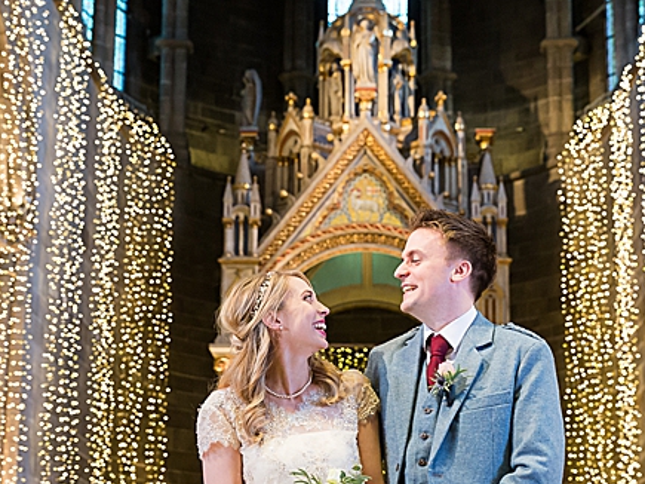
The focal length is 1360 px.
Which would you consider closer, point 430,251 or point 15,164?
point 430,251

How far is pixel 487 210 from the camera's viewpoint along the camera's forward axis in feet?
50.8

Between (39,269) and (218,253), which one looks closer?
(39,269)

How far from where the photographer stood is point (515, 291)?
17.8 metres

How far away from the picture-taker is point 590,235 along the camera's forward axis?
1627cm

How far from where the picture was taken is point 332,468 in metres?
3.08

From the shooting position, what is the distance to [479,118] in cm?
1923

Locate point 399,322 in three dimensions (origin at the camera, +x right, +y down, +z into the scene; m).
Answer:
(1.02, 1.07, 18.05)

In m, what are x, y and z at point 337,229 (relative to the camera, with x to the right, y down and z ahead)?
(0.17, -0.14, 15.16)

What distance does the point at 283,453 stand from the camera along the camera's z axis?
10.7 ft

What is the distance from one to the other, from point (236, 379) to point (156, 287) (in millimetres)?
13874

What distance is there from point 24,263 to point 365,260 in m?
4.25

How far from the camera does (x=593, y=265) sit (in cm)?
1608

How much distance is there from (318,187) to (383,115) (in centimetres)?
123

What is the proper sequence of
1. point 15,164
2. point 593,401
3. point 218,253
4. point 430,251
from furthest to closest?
1. point 218,253
2. point 593,401
3. point 15,164
4. point 430,251

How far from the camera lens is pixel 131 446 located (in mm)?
16007

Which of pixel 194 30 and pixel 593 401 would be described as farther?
pixel 194 30

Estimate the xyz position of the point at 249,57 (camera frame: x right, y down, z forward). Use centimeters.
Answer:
(-104, -266, 1988)

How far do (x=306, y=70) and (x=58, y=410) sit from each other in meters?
7.18

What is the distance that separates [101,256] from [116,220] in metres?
0.73

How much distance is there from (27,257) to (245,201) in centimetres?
328

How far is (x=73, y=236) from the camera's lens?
14.6 m

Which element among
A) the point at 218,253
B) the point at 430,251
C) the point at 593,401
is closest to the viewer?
the point at 430,251
